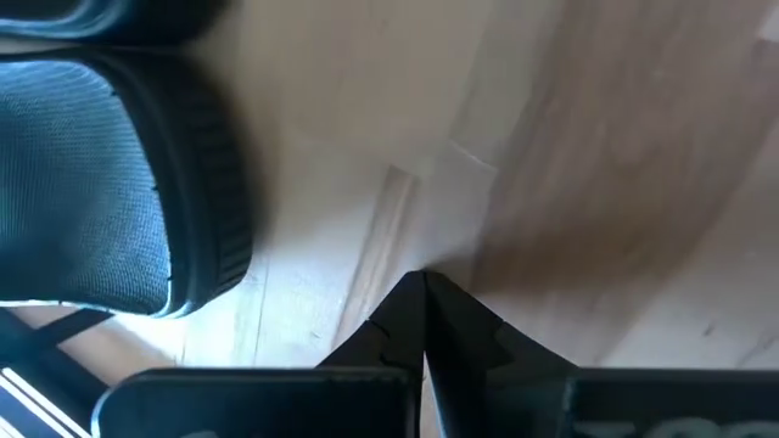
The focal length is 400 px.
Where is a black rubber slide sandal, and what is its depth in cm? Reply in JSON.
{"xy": [125, 219], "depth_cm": 11.2}
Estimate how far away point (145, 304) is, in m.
0.119
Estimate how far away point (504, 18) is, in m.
0.079
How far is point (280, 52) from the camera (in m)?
0.102
